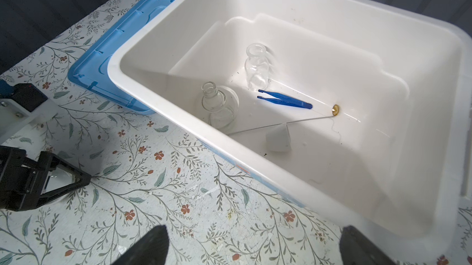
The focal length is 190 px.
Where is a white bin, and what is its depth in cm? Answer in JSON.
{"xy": [370, 167], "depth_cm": 24.4}
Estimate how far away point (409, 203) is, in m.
0.150
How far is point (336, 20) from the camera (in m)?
0.247
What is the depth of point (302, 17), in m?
0.269
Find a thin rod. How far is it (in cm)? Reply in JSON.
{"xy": [330, 116], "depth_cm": 34.9}
